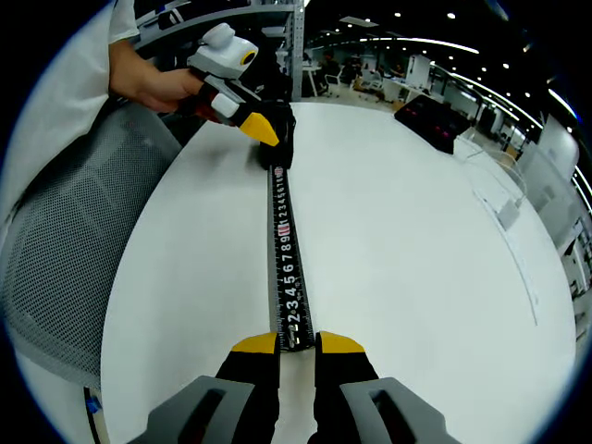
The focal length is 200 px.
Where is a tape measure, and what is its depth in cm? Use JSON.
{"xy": [289, 289], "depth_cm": 14.3}
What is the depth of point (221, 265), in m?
0.160
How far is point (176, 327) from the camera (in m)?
0.123
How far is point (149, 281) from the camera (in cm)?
14.4
